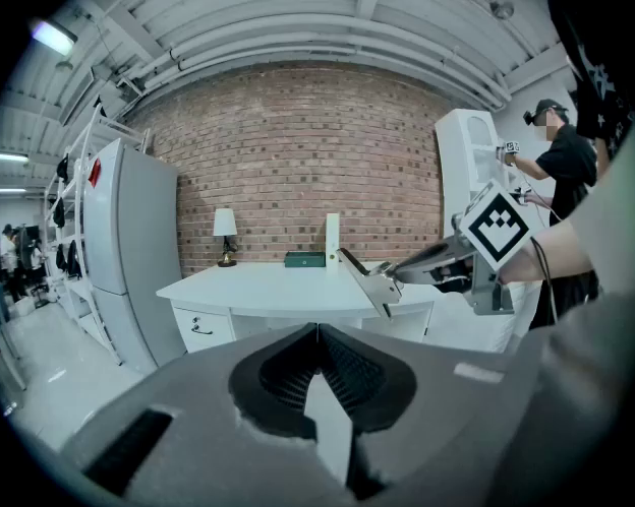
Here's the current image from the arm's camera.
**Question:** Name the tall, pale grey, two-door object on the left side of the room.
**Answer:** A fridge.

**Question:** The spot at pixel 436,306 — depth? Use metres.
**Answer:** 0.544 meters

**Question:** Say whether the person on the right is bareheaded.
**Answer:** No, the person is wearing a dark cap.

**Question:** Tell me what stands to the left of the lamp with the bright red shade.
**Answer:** The lampshade is white; a fridge stands left of it.

